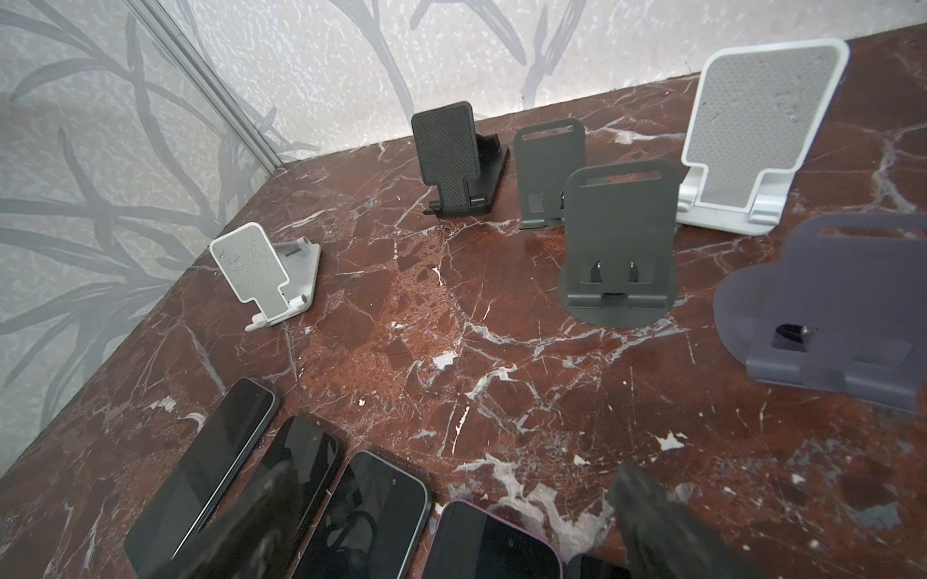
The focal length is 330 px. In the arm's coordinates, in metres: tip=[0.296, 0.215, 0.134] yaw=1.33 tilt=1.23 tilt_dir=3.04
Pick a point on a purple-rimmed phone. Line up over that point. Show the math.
Purple-rimmed phone: pixel (496, 546)
Going straight down, the gripper lands at: (528, 536)
Offset right in the image ≈ -0.018 m
Offset up in the image ≈ -0.002 m
Image right, in the arm's axes = (cos(yaw), sin(yaw)) = (cos(1.33), sin(1.33)) = (0.238, 0.971)
Image up, in the arm's axes = (-sin(yaw), cos(yaw)) = (-0.971, 0.238)
Move = offset right × image right + offset up × image up = -0.018 × (0.238, 0.971) + (-0.002) × (-0.971, 0.238) = (-0.002, -0.018) m
Target = tip + move = (0.296, 0.215) + (-0.002, -0.018) = (0.294, 0.197) m
Distance to move = √((-0.002)² + (-0.018)²) = 0.018 m
Lined up before the move (within 0.02 m)? 0.018 < 0.02, so yes
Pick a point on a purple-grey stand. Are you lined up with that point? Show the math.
Purple-grey stand: pixel (833, 305)
Going straight down, the gripper lands at: (528, 536)
Offset right in the image ≈ 0.158 m
Offset up in the image ≈ 0.067 m
Image right, in the arm's axes = (cos(yaw), sin(yaw)) = (cos(1.33), sin(1.33)) = (0.238, 0.971)
Image up, in the arm's axes = (-sin(yaw), cos(yaw)) = (-0.971, 0.238)
Move = offset right × image right + offset up × image up = 0.158 × (0.238, 0.971) + 0.067 × (-0.971, 0.238) = (-0.027, 0.169) m
Target = tip + move = (0.296, 0.215) + (-0.027, 0.169) = (0.269, 0.384) m
Distance to move = √((-0.027)² + 0.169²) = 0.171 m
Lined up (within 0.02 m)? 0.171 ≥ 0.02, so no
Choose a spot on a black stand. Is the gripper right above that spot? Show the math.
Black stand: pixel (452, 156)
Going straight down, the gripper lands at: (528, 536)
Offset right in the image ≈ -0.016 m
Offset up in the image ≈ 0.296 m
Image right, in the arm's axes = (cos(yaw), sin(yaw)) = (cos(1.33), sin(1.33)) = (0.238, 0.971)
Image up, in the arm's axes = (-sin(yaw), cos(yaw)) = (-0.971, 0.238)
Move = offset right × image right + offset up × image up = -0.016 × (0.238, 0.971) + 0.296 × (-0.971, 0.238) = (-0.291, 0.055) m
Target = tip + move = (0.296, 0.215) + (-0.291, 0.055) = (0.005, 0.270) m
Distance to move = √((-0.291)² + 0.055²) = 0.296 m
Lined up (within 0.02 m)? 0.296 ≥ 0.02, so no
